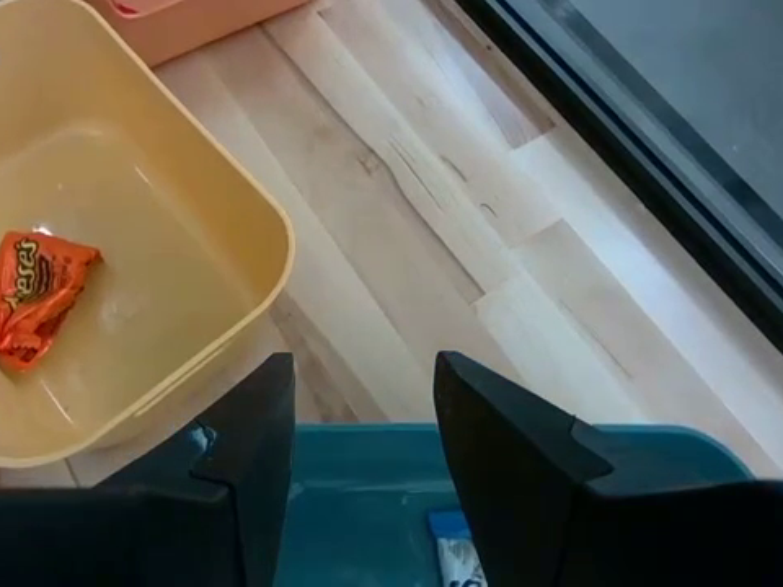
1. left or right of the gripper, the orange packet located at (30, 294)?
The orange packet located at (30, 294)? left.
2. Are my fingertips within 0.37 metres of the blue-and-white bar located at (455, 551)?
Yes.
3. how far is the orange packet located at (30, 294) in front of gripper along the direction its pointing
0.146 metres more.
